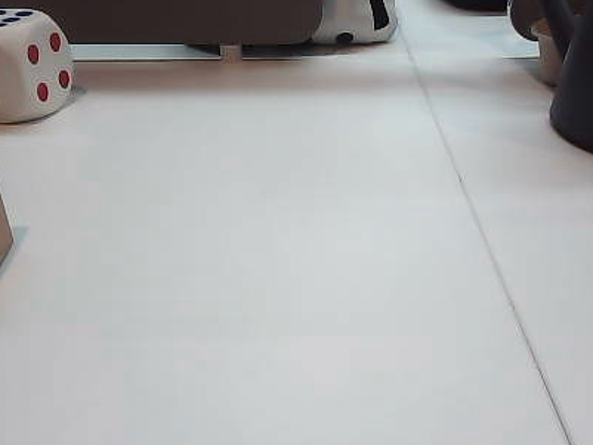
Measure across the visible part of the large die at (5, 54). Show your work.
Physical size ≈ 10.1 cm
Endpoints: (5, 8), (5, 121)
Size in pixels = 121 - 8 = 113 px
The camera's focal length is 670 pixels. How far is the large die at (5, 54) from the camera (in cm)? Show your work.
Depth = focal length × physical size / size in pixels = 670 × 10.1 / 113 = 59.9 cm
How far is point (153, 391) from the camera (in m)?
0.309
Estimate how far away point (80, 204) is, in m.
0.459
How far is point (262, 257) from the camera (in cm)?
40.2
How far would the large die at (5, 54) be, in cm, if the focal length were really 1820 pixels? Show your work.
Depth = focal length × physical size / size in pixels = 1820 × 10.1 / 113 = 162.7 cm
